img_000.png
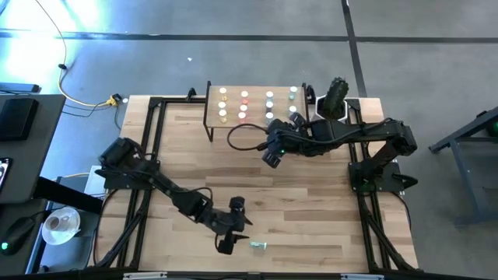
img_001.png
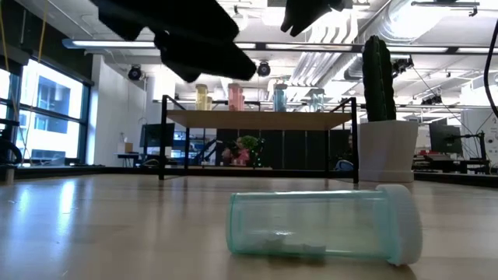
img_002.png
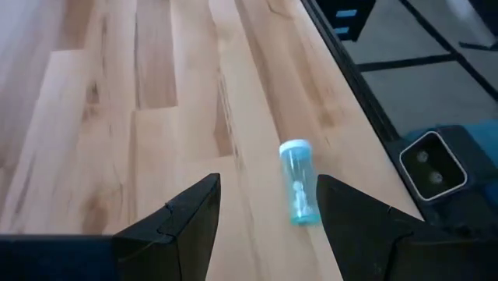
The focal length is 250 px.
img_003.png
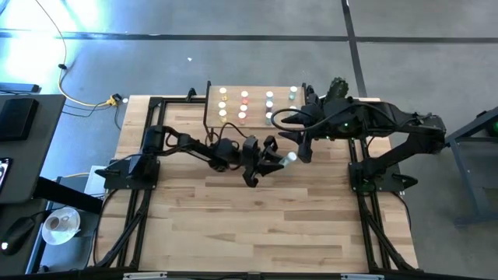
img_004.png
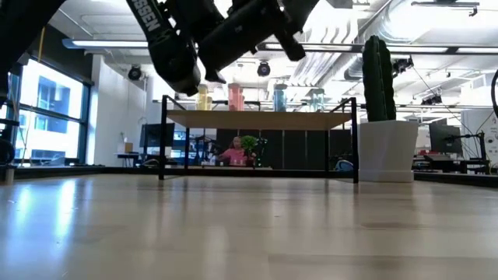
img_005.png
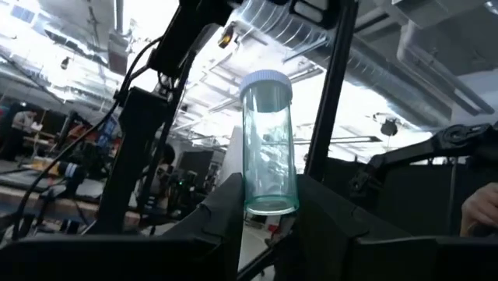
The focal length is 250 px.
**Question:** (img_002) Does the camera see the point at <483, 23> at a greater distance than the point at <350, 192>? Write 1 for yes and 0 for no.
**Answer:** 1

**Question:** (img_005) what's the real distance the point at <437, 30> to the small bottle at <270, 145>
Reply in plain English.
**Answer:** distance from the point at <437, 30> to the small bottle at <270, 145> is roughly 128.4 in

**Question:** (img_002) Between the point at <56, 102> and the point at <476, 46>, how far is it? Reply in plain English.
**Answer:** Measured in 3D, the distance from the point at <476, 46> to the point at <56, 102> is 91.4 in.

